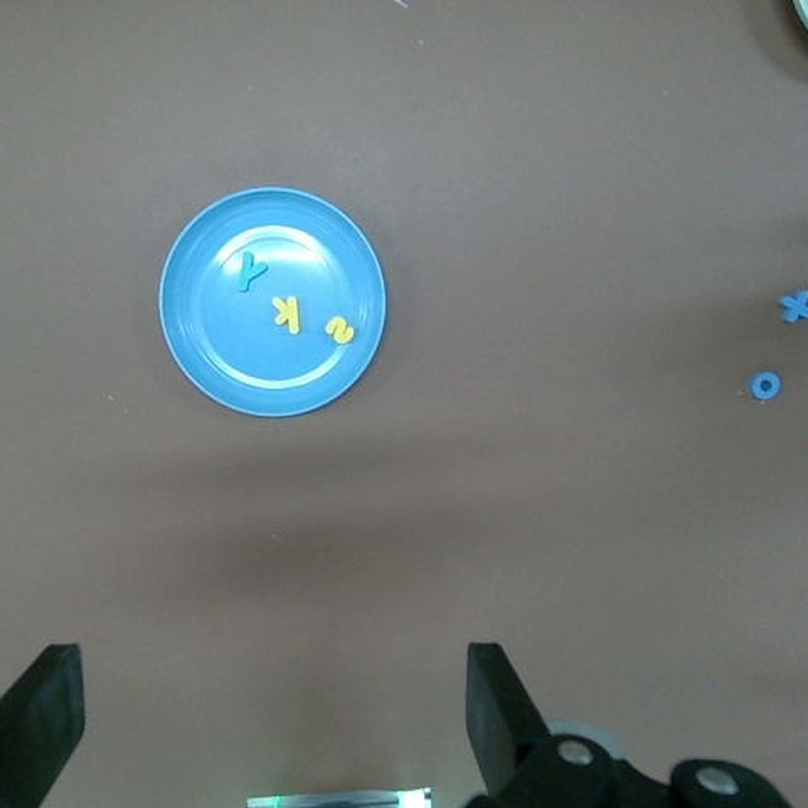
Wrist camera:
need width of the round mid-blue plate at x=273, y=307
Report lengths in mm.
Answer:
Roughly 197 millimeters.
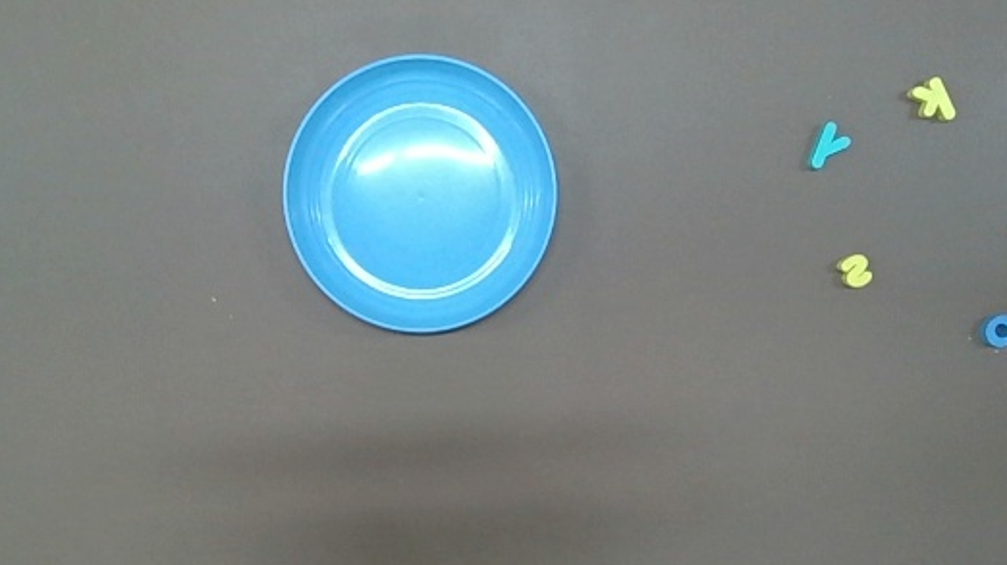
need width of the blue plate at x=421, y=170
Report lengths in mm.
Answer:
Roughly 198 millimeters.
